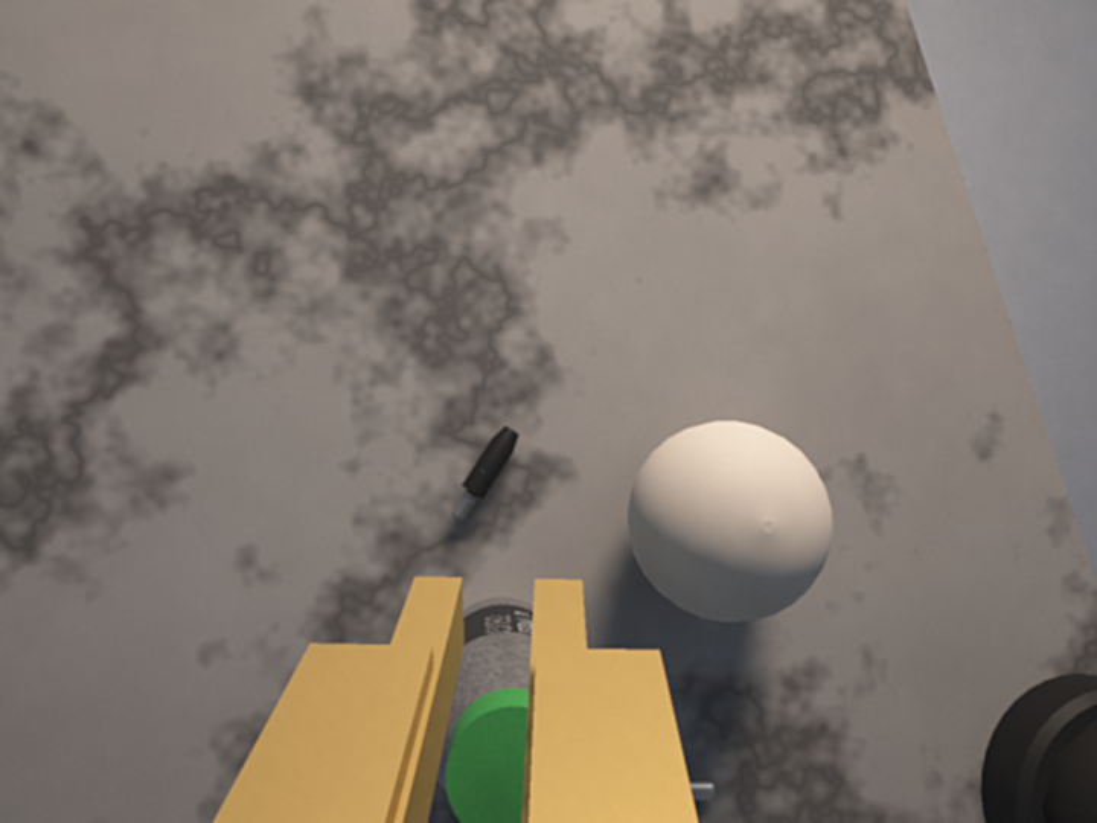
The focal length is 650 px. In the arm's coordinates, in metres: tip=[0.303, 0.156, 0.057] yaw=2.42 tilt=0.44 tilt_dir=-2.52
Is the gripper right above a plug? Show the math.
Plug: at (486, 470)
Where the gripper would land: (491, 546)
Error right in the picture ≈ -0.002 m
Error up in the picture ≈ 0.028 m
Picture right, in the arm's axes = (cos(yaw), sin(yaw)) = (cos(2.42), sin(2.42)) = (-0.751, 0.661)
Picture up, in the arm's axes = (-sin(yaw), cos(yaw)) = (-0.661, -0.751)
Move = error right × picture right + error up × picture up = -0.002 × (-0.751, 0.661) + 0.028 × (-0.661, -0.751) = (-0.017, -0.022) m
Target = tip + move = (0.303, 0.156) + (-0.017, -0.022) = (0.286, 0.134) m
Distance to move = √((-0.017)² + (-0.022)²) = 0.028 m
Lined up (within 0.02 m)? 0.028 ≥ 0.02, so no
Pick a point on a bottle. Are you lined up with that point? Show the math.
Bottle: at (489, 714)
Where the gripper would land: (491, 546)
Error right in the picture ≈ -0.001 m
Error up in the picture ≈ -0.028 m
Picture right, in the arm's axes = (cos(yaw), sin(yaw)) = (cos(2.42), sin(2.42)) = (-0.751, 0.661)
Picture up, in the arm's axes = (-sin(yaw), cos(yaw)) = (-0.661, -0.751)
Move = error right × picture right + error up × picture up = -0.001 × (-0.751, 0.661) + (-0.028) × (-0.661, -0.751) = (0.019, 0.020) m
Target = tip + move = (0.303, 0.156) + (0.019, 0.020) = (0.322, 0.176) m
Distance to move = √(0.019² + 0.020²) = 0.028 m
Lined up (within 0.02 m)? 0.028 ≥ 0.02, so no
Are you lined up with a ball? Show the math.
Ball: at (730, 521)
Where the gripper would land: (491, 546)
Error right in the picture ≈ 0.068 m
Error up in the picture ≈ 0.014 m
Picture right, in the arm's axes = (cos(yaw), sin(yaw)) = (cos(2.42), sin(2.42)) = (-0.751, 0.661)
Picture up, in the arm's axes = (-sin(yaw), cos(yaw)) = (-0.661, -0.751)
Move = error right × picture right + error up × picture up = 0.068 × (-0.751, 0.661) + 0.014 × (-0.661, -0.751) = (-0.060, 0.034) m
Target = tip + move = (0.303, 0.156) + (-0.060, 0.034) = (0.243, 0.190) m
Distance to move = √((-0.060)² + 0.034²) = 0.069 m
Lined up (within 0.02 m)? 0.069 ≥ 0.02, so no
